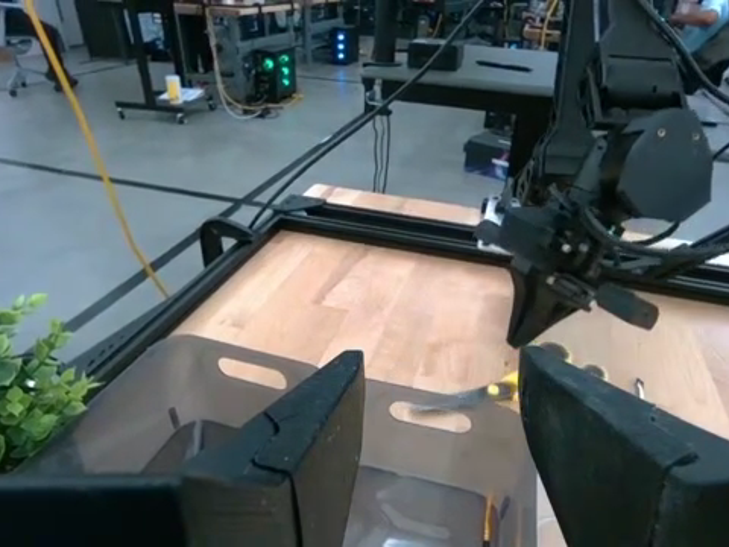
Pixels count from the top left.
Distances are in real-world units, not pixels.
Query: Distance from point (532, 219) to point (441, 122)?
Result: Estimated: 165.9 inches.
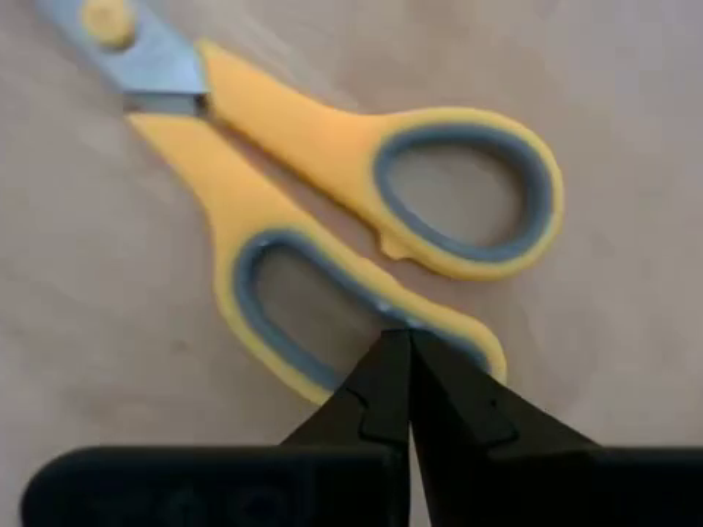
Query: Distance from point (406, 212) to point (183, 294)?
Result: Estimated: 2.6 inches.
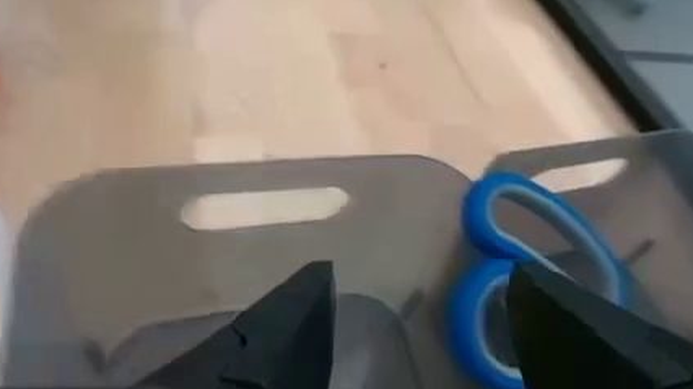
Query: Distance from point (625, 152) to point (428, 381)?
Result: Estimated: 5.6 inches.
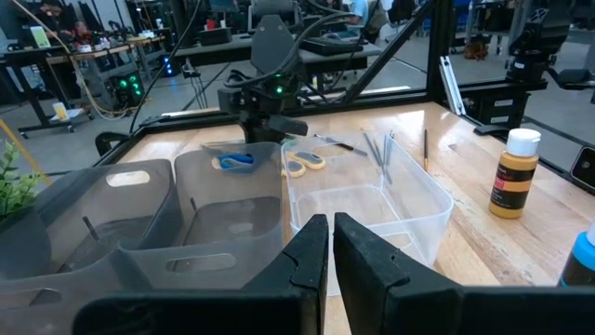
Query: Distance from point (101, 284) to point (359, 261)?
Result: Estimated: 9.9 inches.
